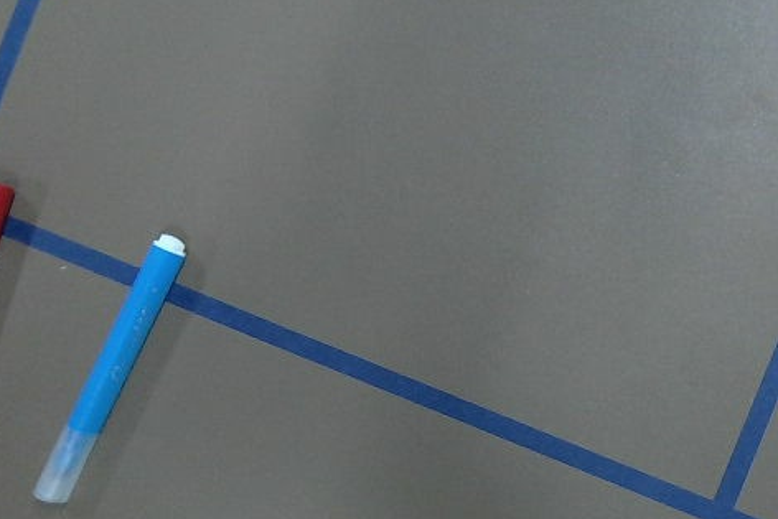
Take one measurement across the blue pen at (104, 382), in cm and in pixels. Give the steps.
Real size ~ 13.5 cm
Endpoints: (47, 501), (175, 237)
Size in the image = sqrt((175 - 47)**2 + (501 - 237)**2) = 293 px
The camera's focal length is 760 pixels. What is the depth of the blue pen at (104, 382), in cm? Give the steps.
Distance = focal length * real size / size in the image = 760 * 13.5 / 293 = 35.0 cm
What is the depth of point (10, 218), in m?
0.36
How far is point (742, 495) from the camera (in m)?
0.35
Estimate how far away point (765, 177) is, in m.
0.35
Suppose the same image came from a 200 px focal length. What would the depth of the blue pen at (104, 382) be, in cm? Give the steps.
Distance = focal length * real size / size in the image = 200 * 13.5 / 293 = 9.2 cm
